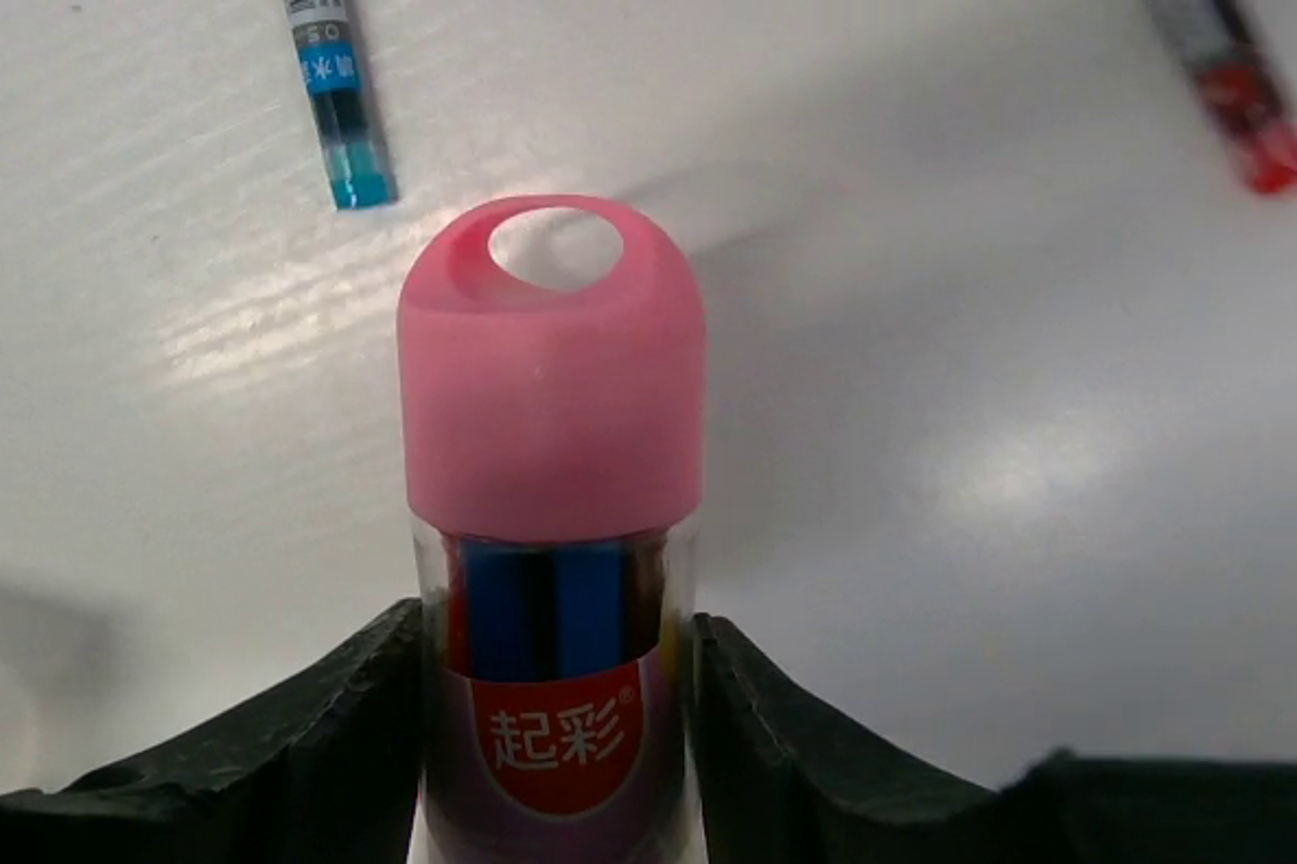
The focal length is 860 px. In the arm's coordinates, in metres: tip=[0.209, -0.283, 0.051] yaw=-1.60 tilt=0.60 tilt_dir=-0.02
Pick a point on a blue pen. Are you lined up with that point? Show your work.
Blue pen: at (357, 162)
Going straight down, the gripper lands at: (562, 628)
Offset right in the image ≈ -0.037 m
Offset up in the image ≈ 0.078 m
Image right, in the arm's axes = (cos(yaw), sin(yaw)) = (cos(-1.60), sin(-1.60)) = (-0.029, -1.000)
Image up, in the arm's axes = (-sin(yaw), cos(yaw)) = (1.000, -0.029)
Move = offset right · image right + offset up · image up = -0.037 · (-0.029, -1.000) + 0.078 · (1.000, -0.029) = (0.079, 0.035) m
New position = tip + move = (0.209, -0.283) + (0.079, 0.035) = (0.288, -0.248) m
Length of the move = √(0.079² + 0.035²) = 0.086 m
Lined up (within 0.02 m)? 0.086 ≥ 0.02, so no
